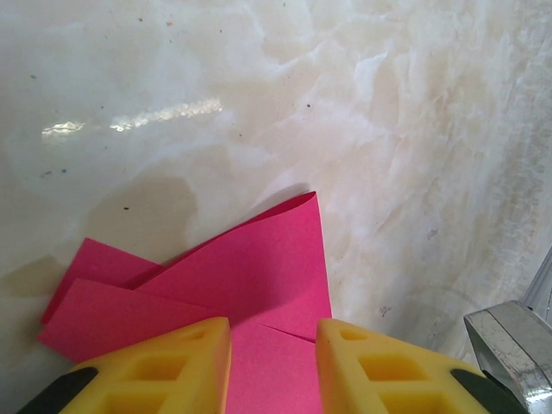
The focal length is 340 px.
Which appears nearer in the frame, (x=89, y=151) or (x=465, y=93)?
(x=89, y=151)

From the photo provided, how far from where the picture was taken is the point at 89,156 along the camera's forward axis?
6.4 cm

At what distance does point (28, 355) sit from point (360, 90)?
0.379 ft

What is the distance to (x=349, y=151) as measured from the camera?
119mm

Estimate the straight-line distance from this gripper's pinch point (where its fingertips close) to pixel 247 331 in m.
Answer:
0.01

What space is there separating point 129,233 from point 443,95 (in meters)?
0.16

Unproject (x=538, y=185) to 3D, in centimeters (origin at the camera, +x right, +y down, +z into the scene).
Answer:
(28.8, -2.7, 36.0)

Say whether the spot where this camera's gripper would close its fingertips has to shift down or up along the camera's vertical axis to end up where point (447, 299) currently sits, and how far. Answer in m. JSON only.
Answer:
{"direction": "down", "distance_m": 0.025}

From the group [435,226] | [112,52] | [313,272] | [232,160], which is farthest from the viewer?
[435,226]

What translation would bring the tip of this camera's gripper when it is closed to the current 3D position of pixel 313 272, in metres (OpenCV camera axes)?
(0.014, -0.013, 0.021)

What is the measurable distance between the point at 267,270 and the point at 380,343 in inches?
1.51

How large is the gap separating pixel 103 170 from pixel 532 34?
0.998 feet

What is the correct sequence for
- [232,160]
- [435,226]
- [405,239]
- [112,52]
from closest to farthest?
[112,52] < [232,160] < [405,239] < [435,226]

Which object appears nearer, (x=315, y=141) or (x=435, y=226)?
(x=315, y=141)

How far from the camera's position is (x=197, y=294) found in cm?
8.6

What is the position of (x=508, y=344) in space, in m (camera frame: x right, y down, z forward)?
(0.083, 0.047, 0.116)

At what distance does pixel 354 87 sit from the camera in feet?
0.37

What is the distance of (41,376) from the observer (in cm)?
6.5

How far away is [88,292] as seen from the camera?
67mm

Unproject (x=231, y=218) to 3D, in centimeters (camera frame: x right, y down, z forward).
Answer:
(-1.0, 0.2, 8.9)

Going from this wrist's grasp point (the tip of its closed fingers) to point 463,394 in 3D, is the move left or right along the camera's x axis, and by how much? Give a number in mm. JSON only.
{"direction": "right", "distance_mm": 31}

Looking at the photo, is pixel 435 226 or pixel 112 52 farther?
pixel 435 226

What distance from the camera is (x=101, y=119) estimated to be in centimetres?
6.4

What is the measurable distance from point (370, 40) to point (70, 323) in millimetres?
119

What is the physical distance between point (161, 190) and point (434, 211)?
15.3 centimetres

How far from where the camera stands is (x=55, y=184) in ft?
0.20

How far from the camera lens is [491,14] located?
18.2cm
